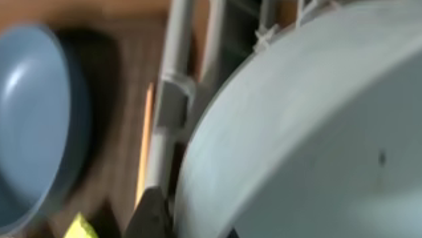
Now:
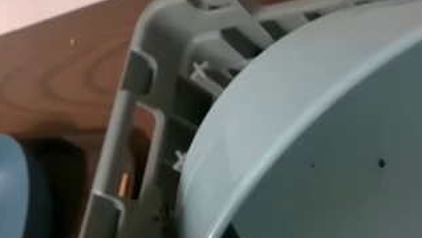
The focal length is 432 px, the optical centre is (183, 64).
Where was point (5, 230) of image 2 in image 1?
[41, 120]
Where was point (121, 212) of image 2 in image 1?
[189, 97]
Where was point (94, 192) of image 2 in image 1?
[163, 77]
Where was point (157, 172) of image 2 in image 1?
[218, 56]
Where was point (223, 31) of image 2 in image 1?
out of view
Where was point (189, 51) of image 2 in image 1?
out of view
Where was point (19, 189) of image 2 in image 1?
[49, 80]
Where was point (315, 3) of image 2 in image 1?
out of view
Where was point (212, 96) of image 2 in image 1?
out of view
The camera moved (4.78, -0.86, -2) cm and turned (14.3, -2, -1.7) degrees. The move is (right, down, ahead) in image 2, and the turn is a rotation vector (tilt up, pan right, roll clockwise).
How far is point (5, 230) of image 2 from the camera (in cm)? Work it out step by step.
In image 1: (41, 120)
Lens distortion: small
With the camera's turn undone = (41, 120) rotated by (-14.3, 2, 1.7) degrees = (46, 230)
Disparity in x = 46 − 5 = 41 px
Pixels from centre = 46 − 183 = -137 px
Depth = (focal length × move right − pixels from centre × move ahead) ÷ disparity = (432 × 4.78 − (-137) × (-2)) ÷ 41 = (2064.96 − 274) ÷ 41 = 1790.96 ÷ 41 = 43.7 cm
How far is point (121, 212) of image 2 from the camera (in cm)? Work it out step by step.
In image 1: (189, 97)
Lens distortion: small
With the camera's turn undone = (189, 97) rotated by (-14.3, 2, 1.7) degrees = (202, 210)
Disparity in x = 202 − 121 = 81 px
Pixels from centre = 202 − 183 = 19 px
Depth = (focal length × move right − pixels from centre × move ahead) ÷ disparity = (432 × 4.78 − 19 × (-2)) ÷ 81 = (2064.96 − (-38)) ÷ 81 = 2102.96 ÷ 81 = 26.0 cm
